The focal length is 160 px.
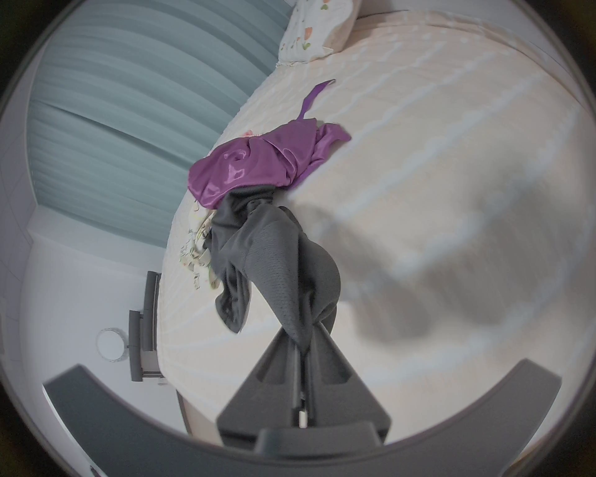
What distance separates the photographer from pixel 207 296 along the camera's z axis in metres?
0.338

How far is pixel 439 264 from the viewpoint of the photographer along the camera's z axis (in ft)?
0.311

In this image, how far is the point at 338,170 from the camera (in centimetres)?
18.0

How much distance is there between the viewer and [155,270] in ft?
6.668

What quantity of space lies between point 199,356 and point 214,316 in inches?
6.45

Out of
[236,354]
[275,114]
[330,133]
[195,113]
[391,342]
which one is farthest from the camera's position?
[195,113]

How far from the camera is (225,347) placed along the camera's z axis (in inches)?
9.66

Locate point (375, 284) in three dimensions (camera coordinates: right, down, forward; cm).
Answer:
(6.5, 3.8, 12.4)

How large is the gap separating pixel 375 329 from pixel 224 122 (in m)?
1.603

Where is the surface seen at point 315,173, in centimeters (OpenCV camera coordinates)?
(2.4, -8.7, 20.4)

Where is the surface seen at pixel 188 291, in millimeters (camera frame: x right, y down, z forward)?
(-363, 176, 459)

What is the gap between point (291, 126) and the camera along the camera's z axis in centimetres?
21.5

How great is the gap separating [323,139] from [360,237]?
0.451 ft

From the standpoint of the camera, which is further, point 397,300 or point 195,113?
point 195,113

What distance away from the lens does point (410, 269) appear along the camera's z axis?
0.108 meters

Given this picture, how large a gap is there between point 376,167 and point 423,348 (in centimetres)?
16.7

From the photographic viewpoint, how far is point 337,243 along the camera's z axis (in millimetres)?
158

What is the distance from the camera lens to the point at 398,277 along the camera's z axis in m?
0.113

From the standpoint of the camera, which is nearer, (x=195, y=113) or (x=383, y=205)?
(x=383, y=205)

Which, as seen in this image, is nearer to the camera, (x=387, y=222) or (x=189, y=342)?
(x=387, y=222)

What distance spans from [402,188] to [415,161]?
3.2 centimetres

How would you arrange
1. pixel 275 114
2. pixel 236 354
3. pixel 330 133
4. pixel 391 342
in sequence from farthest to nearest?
pixel 275 114 > pixel 236 354 > pixel 330 133 > pixel 391 342

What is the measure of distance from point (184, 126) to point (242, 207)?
151.5 centimetres
